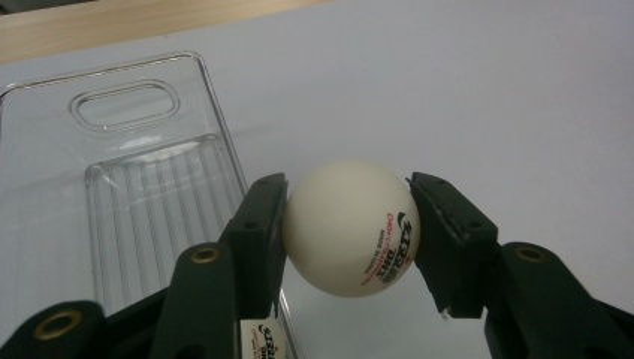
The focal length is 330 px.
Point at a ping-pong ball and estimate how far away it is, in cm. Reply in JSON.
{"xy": [350, 222], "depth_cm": 7.8}
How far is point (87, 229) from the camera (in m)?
0.202
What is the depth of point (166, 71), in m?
0.264
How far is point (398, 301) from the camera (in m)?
0.196
